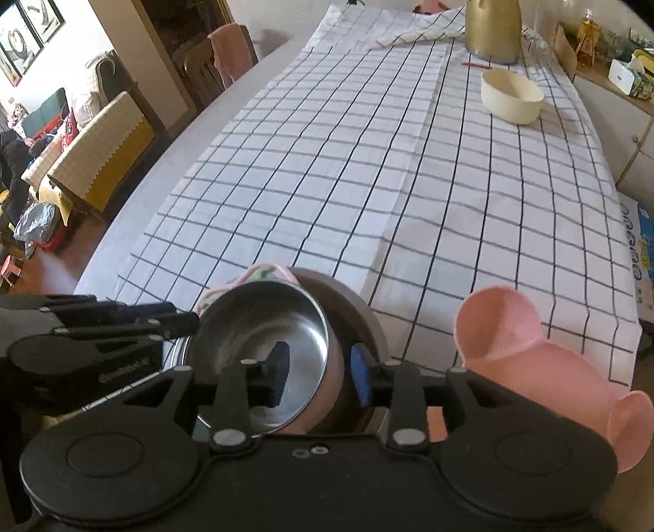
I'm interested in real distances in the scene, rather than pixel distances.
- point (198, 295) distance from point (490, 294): 29.2 centimetres.
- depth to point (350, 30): 61.1 centimetres.
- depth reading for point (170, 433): 5.2 centimetres.
